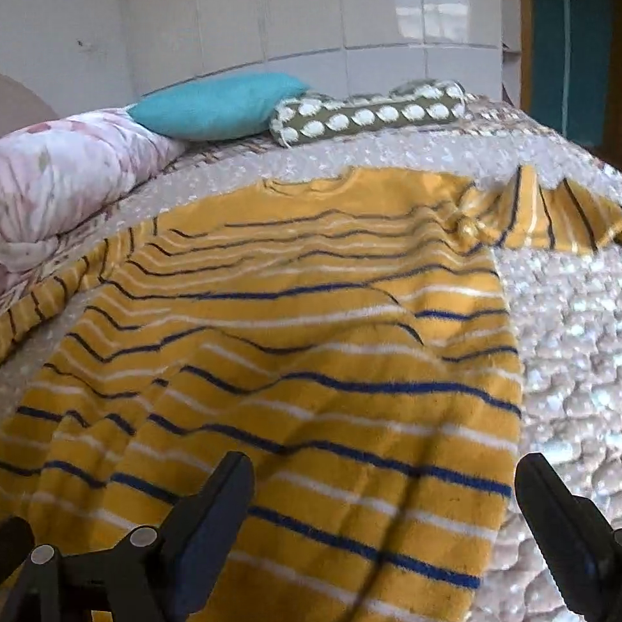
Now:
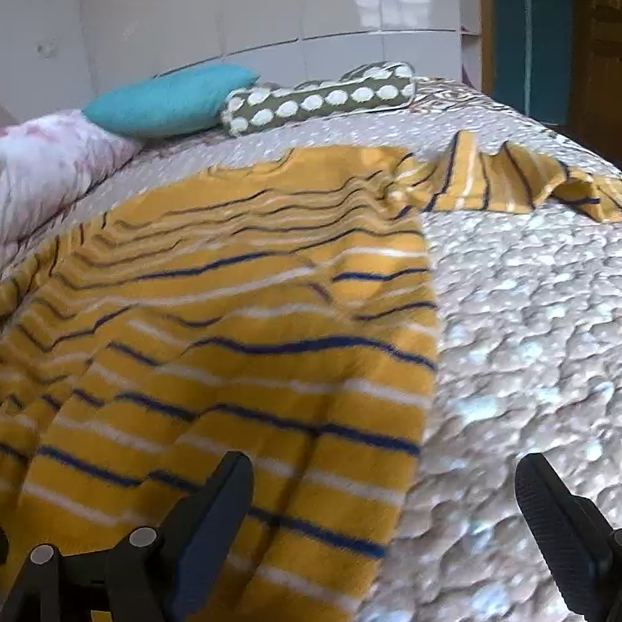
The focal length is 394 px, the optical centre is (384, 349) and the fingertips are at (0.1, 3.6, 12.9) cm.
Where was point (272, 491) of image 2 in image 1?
[375, 529]
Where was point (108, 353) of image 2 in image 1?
[184, 376]
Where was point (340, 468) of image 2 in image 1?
[441, 509]
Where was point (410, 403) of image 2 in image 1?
[501, 447]
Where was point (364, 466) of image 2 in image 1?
[462, 506]
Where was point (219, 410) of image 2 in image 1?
[315, 446]
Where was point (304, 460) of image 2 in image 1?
[406, 500]
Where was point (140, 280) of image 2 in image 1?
[208, 299]
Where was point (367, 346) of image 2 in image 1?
[465, 393]
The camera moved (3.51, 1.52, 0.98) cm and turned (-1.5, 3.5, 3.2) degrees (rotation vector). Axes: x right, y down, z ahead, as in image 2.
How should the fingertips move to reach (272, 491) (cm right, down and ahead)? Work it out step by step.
Match in image 1: (375, 529)
Lens distortion: too large to triangulate
Depth ≈ 14.2 cm
Right of the camera ≈ -4.4 cm
Down from the camera ≈ 5.5 cm
Offset = (right, down, depth) - fingertips = (-4.4, 5.5, 14.2) - (0.1, 3.6, 12.9) = (-4.5, 1.9, 1.3) cm
Between the fingers? no
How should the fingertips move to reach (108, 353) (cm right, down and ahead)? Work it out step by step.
Match in image 1: (184, 376)
Lens distortion: too large to triangulate
Depth ≈ 19.7 cm
Right of the camera ≈ -16.8 cm
Down from the camera ≈ 0.2 cm
Offset = (right, down, depth) - fingertips = (-16.8, 0.2, 19.7) - (0.1, 3.6, 12.9) = (-16.9, -3.4, 6.8) cm
Between the fingers? no
